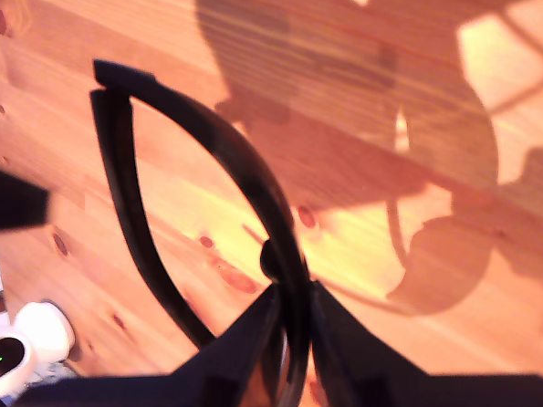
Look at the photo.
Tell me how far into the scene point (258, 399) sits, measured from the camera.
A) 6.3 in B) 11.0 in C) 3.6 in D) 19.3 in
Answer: C) 3.6 in
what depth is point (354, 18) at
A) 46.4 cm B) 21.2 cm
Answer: B) 21.2 cm
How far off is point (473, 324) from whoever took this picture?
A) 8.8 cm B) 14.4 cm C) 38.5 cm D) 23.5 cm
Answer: D) 23.5 cm
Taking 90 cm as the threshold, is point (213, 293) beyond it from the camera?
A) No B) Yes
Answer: A) No
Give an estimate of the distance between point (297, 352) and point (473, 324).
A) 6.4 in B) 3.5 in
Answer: A) 6.4 in
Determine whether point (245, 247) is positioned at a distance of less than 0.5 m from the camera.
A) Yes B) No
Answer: A) Yes
